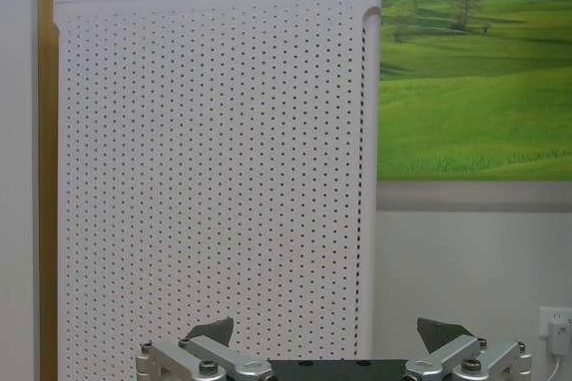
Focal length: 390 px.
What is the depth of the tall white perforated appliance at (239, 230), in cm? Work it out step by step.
Physical size ≈ 53.6 cm
Endpoints: (59, 230), (371, 230)
Apparent size = 371 - 59 = 312 px
Distance = focal length * physical size / apparent size = 390 * 53.6 / 312 = 67.0 cm
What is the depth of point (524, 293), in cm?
107.3
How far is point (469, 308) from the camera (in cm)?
109.9
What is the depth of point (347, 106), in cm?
60.4
